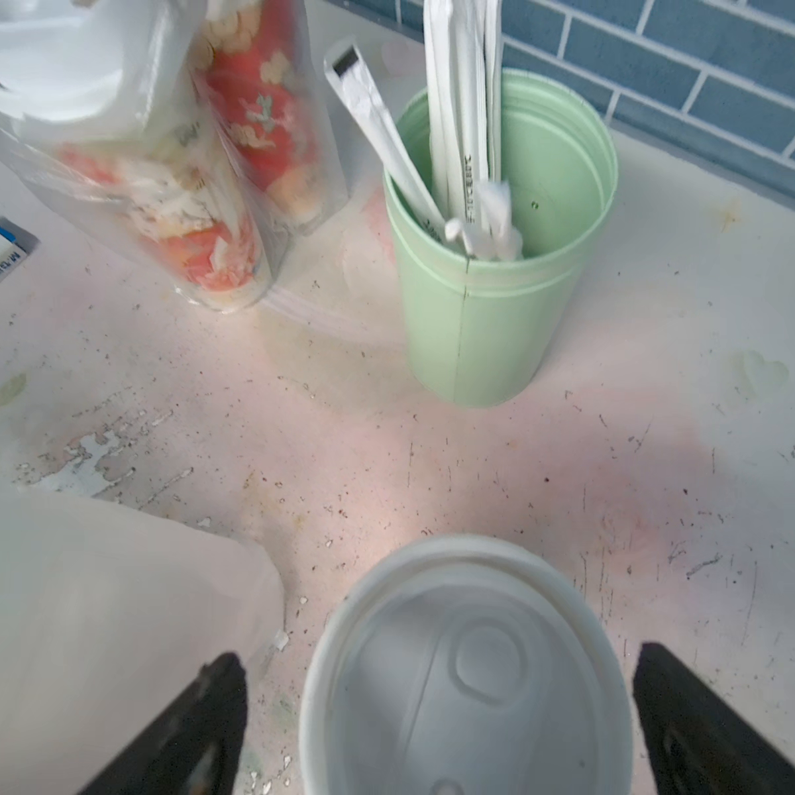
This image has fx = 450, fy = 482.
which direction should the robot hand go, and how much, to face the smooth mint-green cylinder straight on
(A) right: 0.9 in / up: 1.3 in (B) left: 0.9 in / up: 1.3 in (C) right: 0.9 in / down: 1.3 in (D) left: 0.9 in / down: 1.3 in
A
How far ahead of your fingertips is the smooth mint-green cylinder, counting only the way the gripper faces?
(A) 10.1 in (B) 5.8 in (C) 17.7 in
B
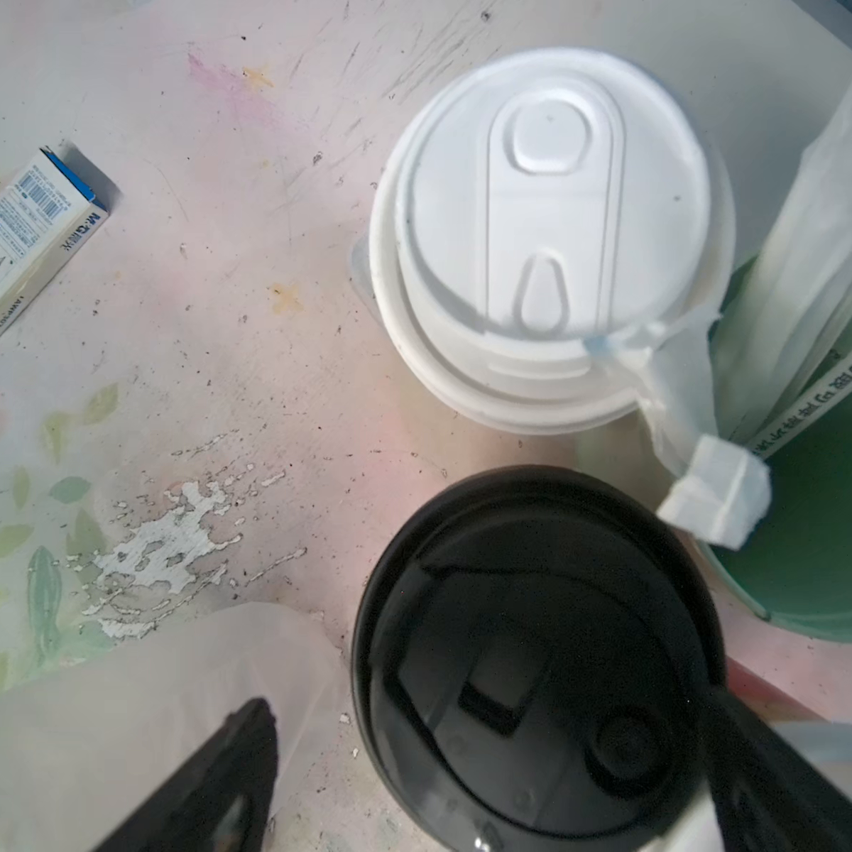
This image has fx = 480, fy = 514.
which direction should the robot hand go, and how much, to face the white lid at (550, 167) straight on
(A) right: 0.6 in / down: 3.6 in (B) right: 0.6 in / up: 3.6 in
B
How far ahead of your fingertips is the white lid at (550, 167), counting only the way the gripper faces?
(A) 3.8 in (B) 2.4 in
B
